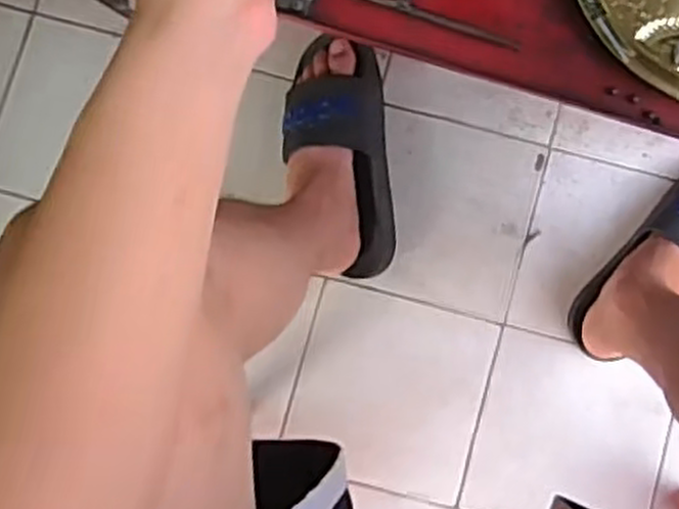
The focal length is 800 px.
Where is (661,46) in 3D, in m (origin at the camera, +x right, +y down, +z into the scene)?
(0.224, -0.145, 0.523)

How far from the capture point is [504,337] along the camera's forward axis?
2.850 ft

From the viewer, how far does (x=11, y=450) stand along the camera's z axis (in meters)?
0.31

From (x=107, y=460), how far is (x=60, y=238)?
0.08 m

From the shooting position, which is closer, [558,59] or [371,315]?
[558,59]

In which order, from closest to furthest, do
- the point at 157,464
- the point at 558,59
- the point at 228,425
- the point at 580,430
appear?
the point at 157,464 → the point at 228,425 → the point at 558,59 → the point at 580,430

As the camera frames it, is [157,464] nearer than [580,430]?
Yes

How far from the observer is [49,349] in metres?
0.31

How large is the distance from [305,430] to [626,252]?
0.39m

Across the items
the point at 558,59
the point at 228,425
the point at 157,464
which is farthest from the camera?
the point at 558,59

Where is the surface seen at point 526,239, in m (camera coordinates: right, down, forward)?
(0.204, -0.015, 0.866)

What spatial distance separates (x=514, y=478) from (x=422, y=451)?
0.10m

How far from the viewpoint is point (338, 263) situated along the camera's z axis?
868 millimetres

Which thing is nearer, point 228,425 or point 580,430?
point 228,425

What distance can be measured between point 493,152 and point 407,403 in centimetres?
28.4

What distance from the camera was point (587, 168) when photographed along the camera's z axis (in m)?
0.85

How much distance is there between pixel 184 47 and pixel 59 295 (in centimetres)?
9.8

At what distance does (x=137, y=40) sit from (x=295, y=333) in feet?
2.06

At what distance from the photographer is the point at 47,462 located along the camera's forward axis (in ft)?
1.02

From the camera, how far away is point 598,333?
79.4 centimetres

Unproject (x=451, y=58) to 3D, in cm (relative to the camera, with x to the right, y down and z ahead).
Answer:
(8.0, -14.1, 56.7)

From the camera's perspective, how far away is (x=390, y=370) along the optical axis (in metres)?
0.90

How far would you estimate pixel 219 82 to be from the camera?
328 millimetres
